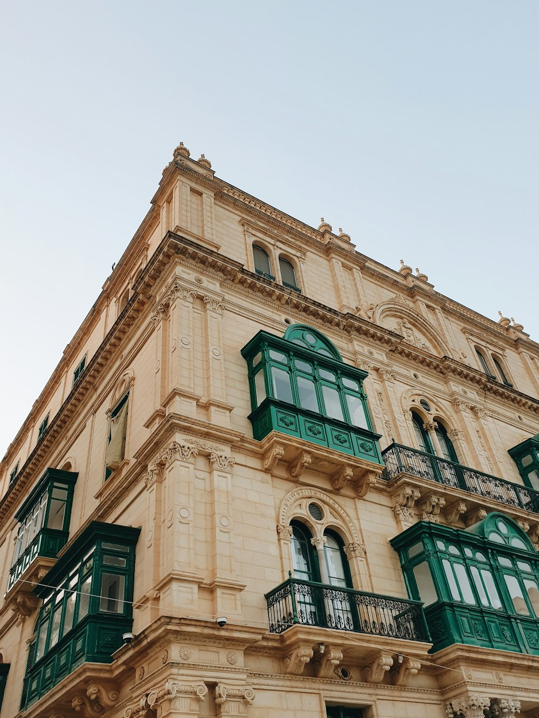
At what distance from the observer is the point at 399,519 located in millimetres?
17906

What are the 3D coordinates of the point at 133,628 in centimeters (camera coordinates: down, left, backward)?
(583, 293, -1381)

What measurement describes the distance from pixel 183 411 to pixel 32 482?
14492mm

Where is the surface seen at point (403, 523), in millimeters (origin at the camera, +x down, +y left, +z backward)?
(4609, -3743, -17875)

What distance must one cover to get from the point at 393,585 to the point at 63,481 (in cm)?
1145

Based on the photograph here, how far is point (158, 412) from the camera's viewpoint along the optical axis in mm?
16406

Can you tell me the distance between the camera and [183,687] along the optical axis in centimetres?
1152

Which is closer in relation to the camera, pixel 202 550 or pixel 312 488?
pixel 202 550

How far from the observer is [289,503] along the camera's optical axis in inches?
635

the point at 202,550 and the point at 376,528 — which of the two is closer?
the point at 202,550

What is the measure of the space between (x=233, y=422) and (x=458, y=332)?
16030 millimetres

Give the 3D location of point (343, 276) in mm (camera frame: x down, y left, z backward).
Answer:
(-3333, -2955, -25688)

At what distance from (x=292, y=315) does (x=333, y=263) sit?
5.03 metres

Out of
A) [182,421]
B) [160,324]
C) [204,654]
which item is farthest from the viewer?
[160,324]

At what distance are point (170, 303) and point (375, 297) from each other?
10.9 metres

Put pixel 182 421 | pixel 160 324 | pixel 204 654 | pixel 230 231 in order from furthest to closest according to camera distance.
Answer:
1. pixel 230 231
2. pixel 160 324
3. pixel 182 421
4. pixel 204 654

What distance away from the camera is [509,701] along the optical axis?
15055mm

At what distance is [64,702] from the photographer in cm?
1394

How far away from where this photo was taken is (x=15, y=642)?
2031 centimetres

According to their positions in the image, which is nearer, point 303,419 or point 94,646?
point 94,646

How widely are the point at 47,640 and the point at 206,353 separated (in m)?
8.38

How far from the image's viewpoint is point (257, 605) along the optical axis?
13.8m

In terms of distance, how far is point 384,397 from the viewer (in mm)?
21875
